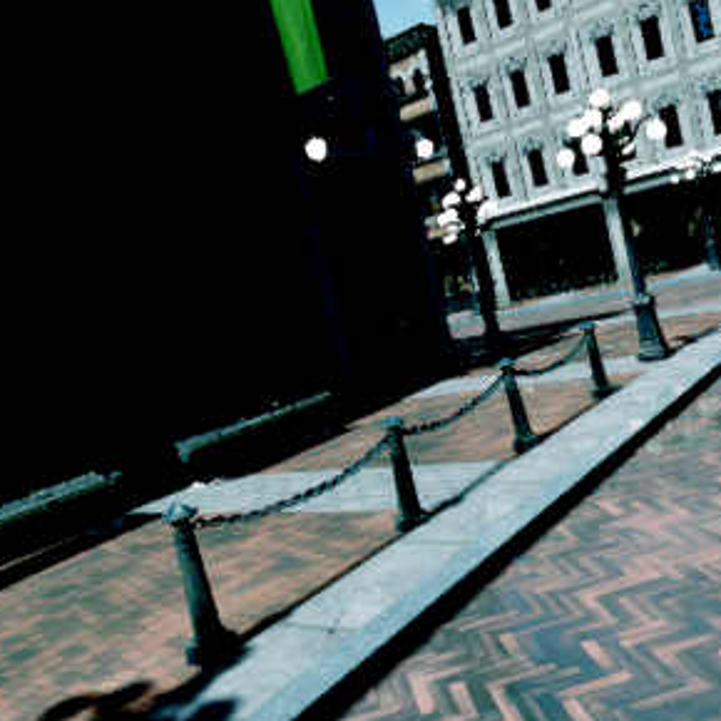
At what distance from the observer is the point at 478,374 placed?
1364cm

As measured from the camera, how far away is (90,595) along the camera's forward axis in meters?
6.40

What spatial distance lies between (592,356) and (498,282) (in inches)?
895

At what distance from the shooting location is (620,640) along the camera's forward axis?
3915 millimetres

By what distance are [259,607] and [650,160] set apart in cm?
2549

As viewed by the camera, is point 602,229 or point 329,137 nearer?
point 329,137

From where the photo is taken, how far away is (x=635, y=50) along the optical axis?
26.5m

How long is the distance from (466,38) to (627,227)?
881 inches

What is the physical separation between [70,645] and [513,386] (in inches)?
172

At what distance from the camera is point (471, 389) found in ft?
39.5

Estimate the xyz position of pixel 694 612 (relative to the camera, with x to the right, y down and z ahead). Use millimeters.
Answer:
(1689, 1261, 4000)

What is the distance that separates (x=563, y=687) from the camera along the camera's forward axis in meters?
3.63

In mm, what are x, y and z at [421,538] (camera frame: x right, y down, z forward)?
(447, 1259, 5722)

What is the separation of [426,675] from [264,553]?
256 centimetres

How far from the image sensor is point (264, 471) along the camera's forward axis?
9692 mm

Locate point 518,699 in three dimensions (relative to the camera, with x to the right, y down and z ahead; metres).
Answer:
(0.72, 1.52, 3.63)

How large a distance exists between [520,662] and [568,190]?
26786mm

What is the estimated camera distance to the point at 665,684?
11.3 ft

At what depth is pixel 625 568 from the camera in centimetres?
472
